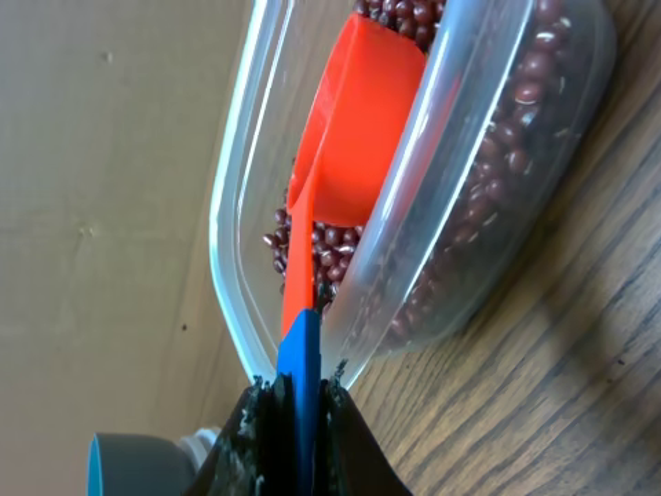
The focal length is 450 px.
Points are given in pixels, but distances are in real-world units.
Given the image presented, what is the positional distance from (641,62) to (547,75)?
0.037 meters

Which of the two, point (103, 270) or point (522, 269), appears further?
point (103, 270)

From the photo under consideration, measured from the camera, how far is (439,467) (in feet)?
0.582

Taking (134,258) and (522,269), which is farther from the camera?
(134,258)

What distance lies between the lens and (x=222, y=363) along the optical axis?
41.0 cm

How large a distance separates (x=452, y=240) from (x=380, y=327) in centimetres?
3.7

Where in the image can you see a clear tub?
[466, 219]

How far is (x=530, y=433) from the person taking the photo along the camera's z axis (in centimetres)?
14.6

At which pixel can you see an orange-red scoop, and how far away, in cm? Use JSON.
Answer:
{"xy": [347, 124], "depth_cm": 12.5}

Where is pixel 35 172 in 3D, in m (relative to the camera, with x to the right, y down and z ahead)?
(-0.286, -0.073, 0.417)

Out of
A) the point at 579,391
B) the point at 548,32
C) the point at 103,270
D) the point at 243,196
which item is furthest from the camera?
the point at 103,270

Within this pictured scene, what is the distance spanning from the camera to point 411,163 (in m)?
0.090

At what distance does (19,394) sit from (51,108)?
1.265ft

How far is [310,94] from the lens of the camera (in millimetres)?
183

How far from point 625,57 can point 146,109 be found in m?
0.407

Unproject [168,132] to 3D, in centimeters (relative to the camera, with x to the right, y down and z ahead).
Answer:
(-16.6, -11.8, 44.9)

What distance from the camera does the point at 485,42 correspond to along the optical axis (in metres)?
0.081

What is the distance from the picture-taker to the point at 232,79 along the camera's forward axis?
44.1 centimetres

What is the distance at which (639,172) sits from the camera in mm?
123
